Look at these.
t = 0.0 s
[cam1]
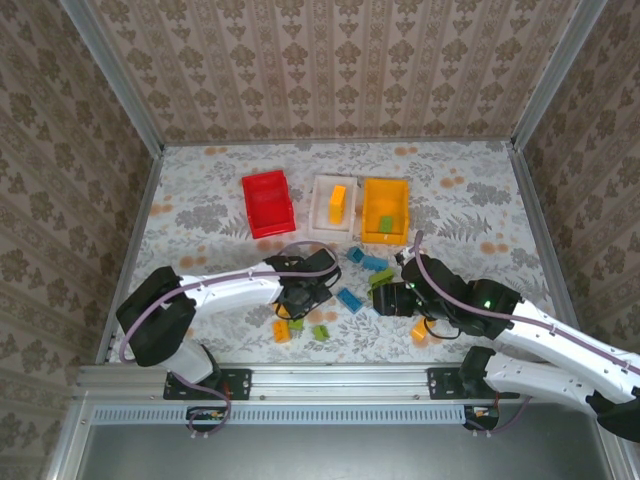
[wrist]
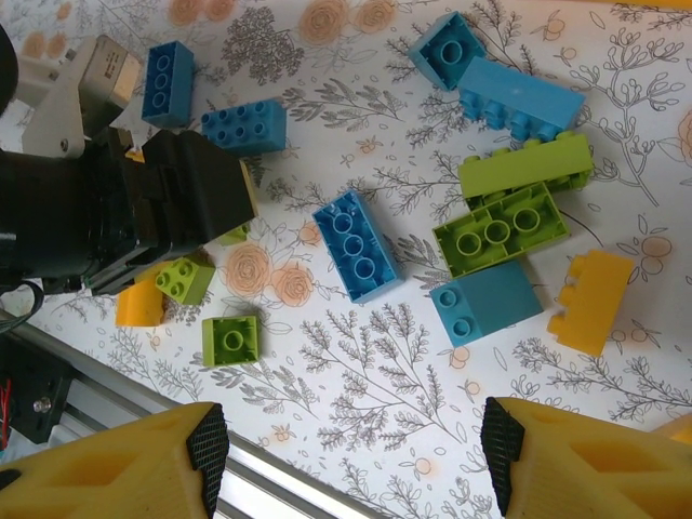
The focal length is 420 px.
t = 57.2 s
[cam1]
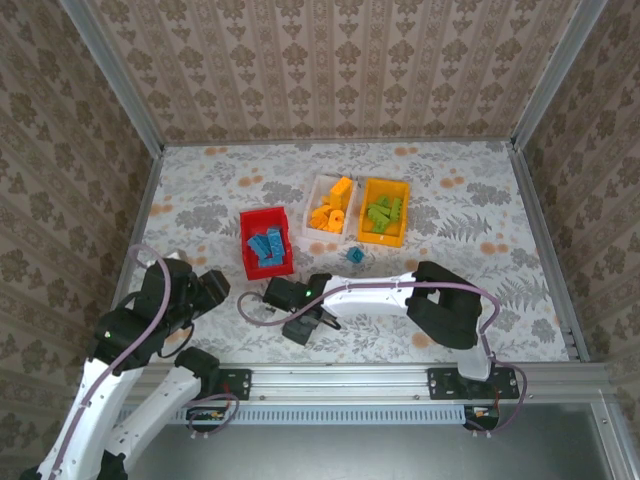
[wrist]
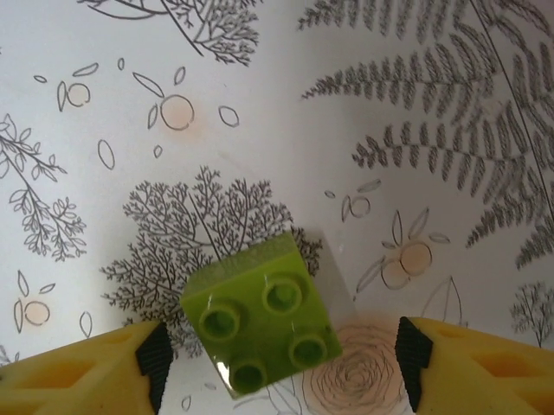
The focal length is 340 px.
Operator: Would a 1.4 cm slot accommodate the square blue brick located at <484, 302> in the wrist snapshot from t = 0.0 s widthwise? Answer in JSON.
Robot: {"answer": false}
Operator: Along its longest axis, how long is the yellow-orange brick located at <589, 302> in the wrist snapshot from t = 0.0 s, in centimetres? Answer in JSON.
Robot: {"answer_cm": 4.7}
